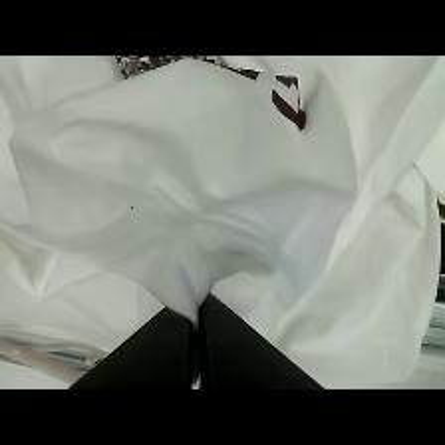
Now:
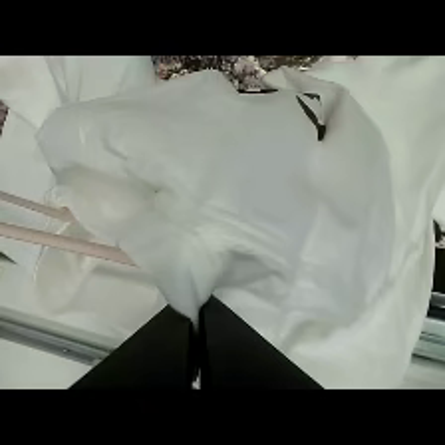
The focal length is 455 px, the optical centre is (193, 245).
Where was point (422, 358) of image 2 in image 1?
[433, 348]
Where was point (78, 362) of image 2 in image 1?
[67, 374]
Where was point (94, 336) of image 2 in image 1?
[80, 347]
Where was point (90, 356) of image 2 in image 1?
[78, 367]
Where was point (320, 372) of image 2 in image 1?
[323, 369]
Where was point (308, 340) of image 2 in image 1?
[306, 338]
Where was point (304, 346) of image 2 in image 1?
[302, 344]
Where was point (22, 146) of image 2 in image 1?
out of view
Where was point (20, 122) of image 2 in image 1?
out of view
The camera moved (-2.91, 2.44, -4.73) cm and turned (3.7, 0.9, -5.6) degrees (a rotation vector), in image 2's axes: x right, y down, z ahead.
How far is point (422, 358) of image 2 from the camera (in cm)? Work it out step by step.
Same point in image 1: (433, 348)
Lens distortion: small
Corrected for the turn = (433, 348) rotated by (-3.7, -0.9, 5.6) degrees = (416, 401)
Disparity in y = 401 - 358 = 43 px
Pixels from centre = 401 - 245 = 156 px
Depth = (focal length * move down - pixels from centre * move ahead) / disparity = (455 * 2.44 - 156 * (-4.73)) / 43 = (1110.2 - (-737.88)) / 43 = 1848.08 / 43 = 43.0 cm
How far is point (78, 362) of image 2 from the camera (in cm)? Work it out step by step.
Same point in image 1: (67, 374)
Lens distortion: small
Corrected for the turn = (67, 374) rotated by (-3.7, -0.9, 5.6) degrees = (43, 393)
Disparity in x = 43 - 78 = -35 px
Pixels from centre = 43 - 193 = -150 px
Depth = (focal length * move right - pixels from centre * move ahead) / disparity = (455 * (-2.91) - (-150) * (-4.73)) / (-35) = (-1324.05 - 709.5) / (-35) = -2033.55 / (-35) = 58.1 cm
